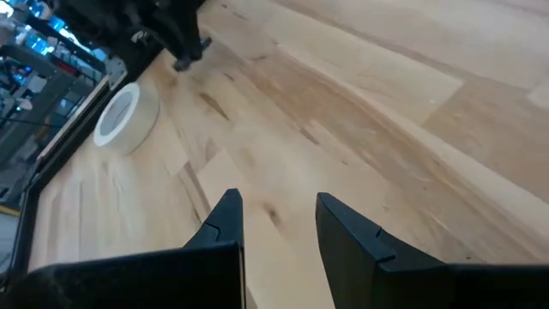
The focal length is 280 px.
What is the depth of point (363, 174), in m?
0.208
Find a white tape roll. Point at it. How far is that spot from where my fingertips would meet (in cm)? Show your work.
Where the fingertips would meet: pixel (302, 206), depth ≈ 11.0 cm
White tape roll: pixel (126, 121), depth ≈ 40.2 cm
Ahead = object depth - fingertip depth = 40.2 - 11.0 = 29.2 cm
Right of the fingertips ≈ -22.8 cm
Down from the fingertips ≈ -7.2 cm
Distance = √(ahead² + right² + down²) = √(29.2² + (-22.8)² + (-7.2)²) = 37.7 cm
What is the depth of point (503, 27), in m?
0.196
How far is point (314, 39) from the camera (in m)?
0.305
